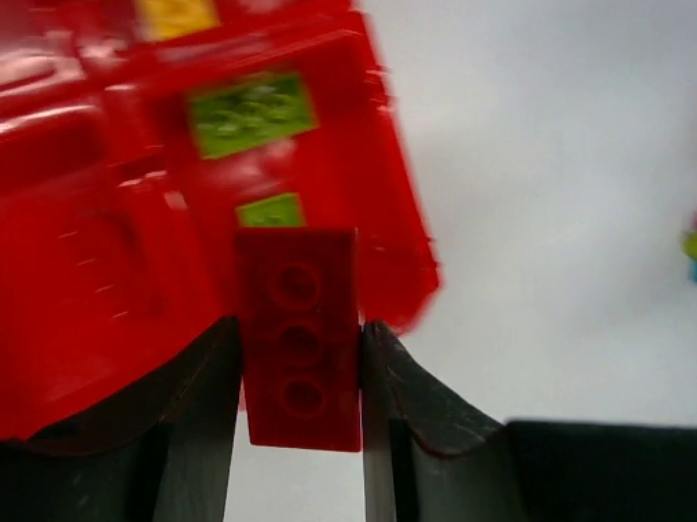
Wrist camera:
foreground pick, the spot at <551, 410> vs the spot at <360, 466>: The spot at <360, 466>.
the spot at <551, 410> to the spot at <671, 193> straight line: 19.6 centimetres.
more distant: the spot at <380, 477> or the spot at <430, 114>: The spot at <430, 114>.
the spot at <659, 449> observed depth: 3.4 centimetres.
